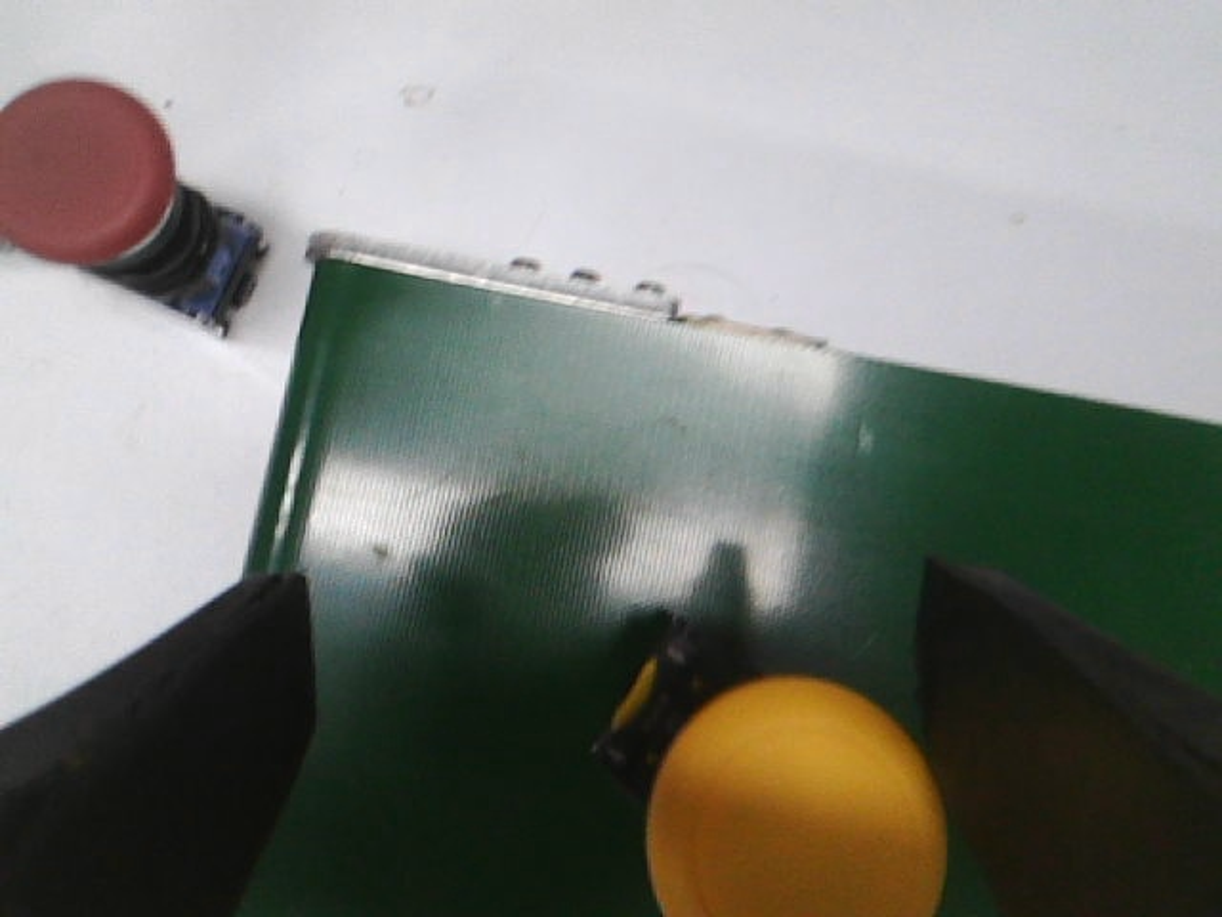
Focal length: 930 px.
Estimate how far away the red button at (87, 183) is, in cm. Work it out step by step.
Real size ≈ 3.8 cm
Endpoints: (87, 81), (87, 264)
Size in pixels = 264 − 81 = 183 px
Distance from the camera = focal length × real size ÷ size in pixels = 930 × 3.8 ÷ 183 = 19.3 cm
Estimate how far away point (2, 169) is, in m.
0.19
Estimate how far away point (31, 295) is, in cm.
26.3
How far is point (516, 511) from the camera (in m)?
0.19
